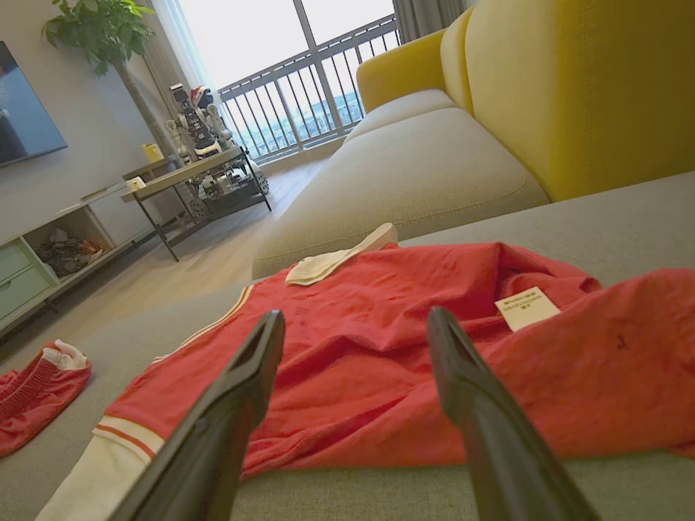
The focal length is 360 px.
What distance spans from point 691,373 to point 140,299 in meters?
2.10

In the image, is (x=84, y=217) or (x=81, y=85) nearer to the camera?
(x=84, y=217)

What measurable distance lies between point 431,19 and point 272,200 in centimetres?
201.0

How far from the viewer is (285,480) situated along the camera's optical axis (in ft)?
0.61

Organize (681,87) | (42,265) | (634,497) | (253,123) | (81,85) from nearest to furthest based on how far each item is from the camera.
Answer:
(634,497), (681,87), (42,265), (81,85), (253,123)

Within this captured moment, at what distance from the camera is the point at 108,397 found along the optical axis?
0.33 metres

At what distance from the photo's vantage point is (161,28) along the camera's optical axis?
11.444 feet

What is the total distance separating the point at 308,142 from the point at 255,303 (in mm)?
3840

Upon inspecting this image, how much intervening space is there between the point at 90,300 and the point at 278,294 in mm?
2304

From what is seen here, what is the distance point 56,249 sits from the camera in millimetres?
2327

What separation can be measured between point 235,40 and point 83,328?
10.363ft

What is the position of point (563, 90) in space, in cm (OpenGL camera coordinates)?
(28.6, 22.4, -48.1)

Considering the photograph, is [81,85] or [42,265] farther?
[81,85]

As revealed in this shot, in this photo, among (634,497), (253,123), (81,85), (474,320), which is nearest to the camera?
(634,497)

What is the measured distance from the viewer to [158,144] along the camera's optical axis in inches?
131.49

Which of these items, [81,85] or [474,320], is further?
[81,85]

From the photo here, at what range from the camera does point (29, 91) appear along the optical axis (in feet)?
7.96

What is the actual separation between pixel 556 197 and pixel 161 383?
0.59 m

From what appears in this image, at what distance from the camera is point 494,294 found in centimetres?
22.2

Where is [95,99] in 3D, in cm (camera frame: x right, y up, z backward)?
(-205.6, 131.6, -298.0)

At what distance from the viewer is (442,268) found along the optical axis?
0.839 feet

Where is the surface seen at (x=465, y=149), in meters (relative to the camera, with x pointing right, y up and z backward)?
(0.258, 0.242, -0.798)

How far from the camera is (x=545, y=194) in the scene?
1.896 ft
